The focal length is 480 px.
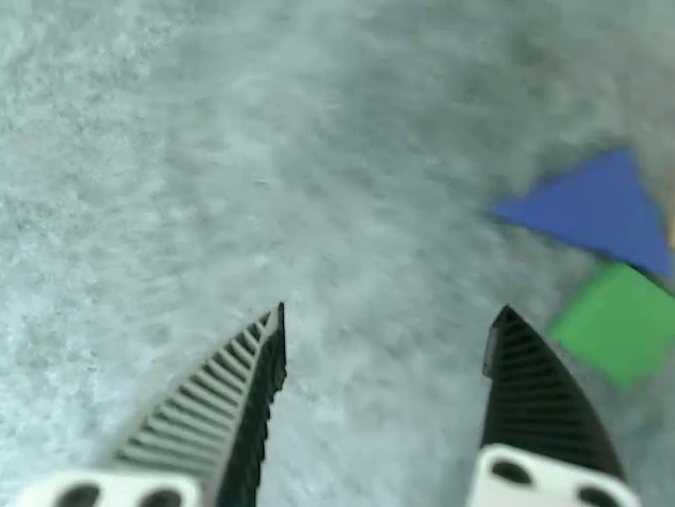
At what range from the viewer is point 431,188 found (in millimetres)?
163

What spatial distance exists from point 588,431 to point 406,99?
110mm

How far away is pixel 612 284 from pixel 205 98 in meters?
0.148

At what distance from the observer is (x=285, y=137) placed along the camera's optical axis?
160 millimetres

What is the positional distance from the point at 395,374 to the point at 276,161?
9.0 centimetres

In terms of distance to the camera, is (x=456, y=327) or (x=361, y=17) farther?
(x=456, y=327)

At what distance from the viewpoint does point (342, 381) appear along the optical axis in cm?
18.4

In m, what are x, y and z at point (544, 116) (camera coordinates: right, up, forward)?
(0.066, 0.044, 0.156)

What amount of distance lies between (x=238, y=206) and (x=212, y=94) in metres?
0.037

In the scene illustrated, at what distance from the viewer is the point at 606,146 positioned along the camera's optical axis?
0.158 meters

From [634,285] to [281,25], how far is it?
0.470 feet

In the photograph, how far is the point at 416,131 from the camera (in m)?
0.158

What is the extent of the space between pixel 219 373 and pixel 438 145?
0.338ft

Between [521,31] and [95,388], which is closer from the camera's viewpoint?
[521,31]

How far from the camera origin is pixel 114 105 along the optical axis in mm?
159

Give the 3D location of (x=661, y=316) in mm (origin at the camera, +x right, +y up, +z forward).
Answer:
(111, -22, 166)

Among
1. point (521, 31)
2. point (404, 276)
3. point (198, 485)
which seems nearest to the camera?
point (198, 485)

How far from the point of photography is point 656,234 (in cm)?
16.1

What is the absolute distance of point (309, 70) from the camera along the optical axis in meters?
0.154

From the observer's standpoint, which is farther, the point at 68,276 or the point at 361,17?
the point at 68,276

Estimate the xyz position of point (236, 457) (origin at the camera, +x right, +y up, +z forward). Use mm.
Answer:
(-17, -35, 83)

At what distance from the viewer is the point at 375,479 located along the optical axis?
0.196m

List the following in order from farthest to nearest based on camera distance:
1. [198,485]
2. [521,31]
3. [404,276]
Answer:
[404,276] → [521,31] → [198,485]
